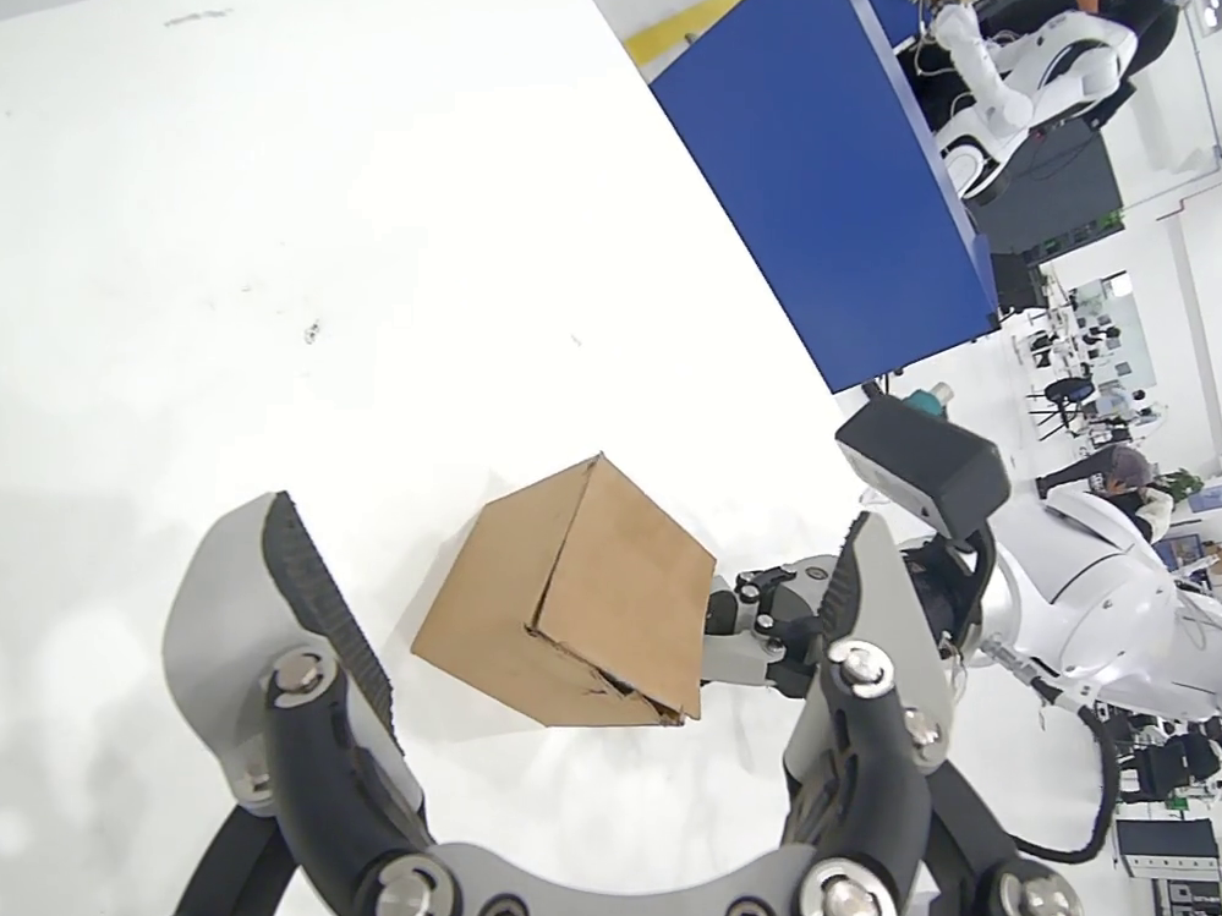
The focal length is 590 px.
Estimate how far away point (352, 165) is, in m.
0.270
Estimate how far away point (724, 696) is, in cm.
38.4
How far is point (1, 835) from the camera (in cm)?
14.1
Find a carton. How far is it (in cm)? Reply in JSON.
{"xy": [573, 616], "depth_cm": 20.0}
